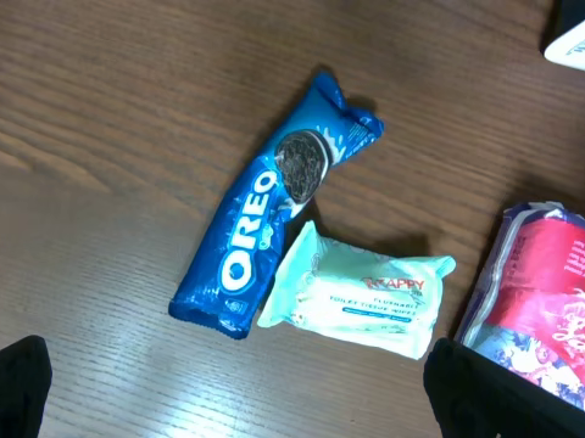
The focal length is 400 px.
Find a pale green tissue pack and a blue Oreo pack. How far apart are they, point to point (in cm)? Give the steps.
Pale green tissue pack: pixel (358, 296), depth ≈ 26.1 cm
Blue Oreo pack: pixel (328, 129), depth ≈ 26.2 cm
Offset across the image ≈ 11.2 cm
Depth offset = 26.2 - 26.1 = 0.1 cm
Total distance = sqrt(offset across the image^2 + depth offset^2) = sqrt(11.2^2 + 0.1^2) = 11.2 cm
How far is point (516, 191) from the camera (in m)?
0.30
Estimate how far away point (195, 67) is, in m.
0.29
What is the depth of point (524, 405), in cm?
6.5
